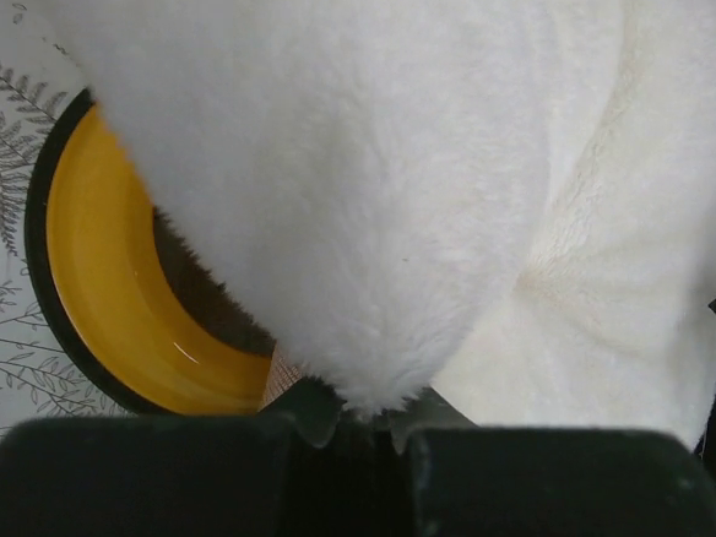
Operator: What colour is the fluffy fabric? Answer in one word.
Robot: White
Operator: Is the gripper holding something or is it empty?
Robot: holding something
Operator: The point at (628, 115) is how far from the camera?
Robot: Close to 21.1 cm.
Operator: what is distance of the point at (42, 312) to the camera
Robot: Its depth is about 21.2 cm.
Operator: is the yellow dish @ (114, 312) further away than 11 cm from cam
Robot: yes
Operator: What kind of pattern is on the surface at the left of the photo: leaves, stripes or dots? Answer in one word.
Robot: Leaves
